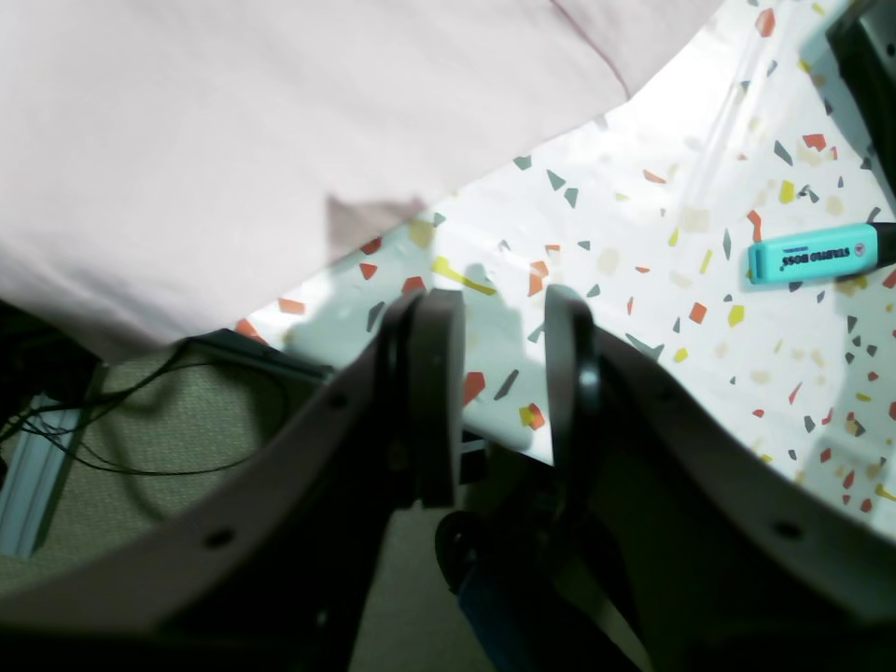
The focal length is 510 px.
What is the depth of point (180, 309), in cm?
17.7
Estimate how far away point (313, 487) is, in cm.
6.5
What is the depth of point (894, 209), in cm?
29.9
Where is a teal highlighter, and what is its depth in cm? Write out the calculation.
Location: (847, 250)
Edges: (826, 230), (834, 277)
Size in pixels = √((834 − 826)² + (277 − 230)²) = 48 px
True size ≈ 2.5 cm
Distance = focal length × true size / size in pixels = 510 × 2.5 / 48 = 26.6 cm
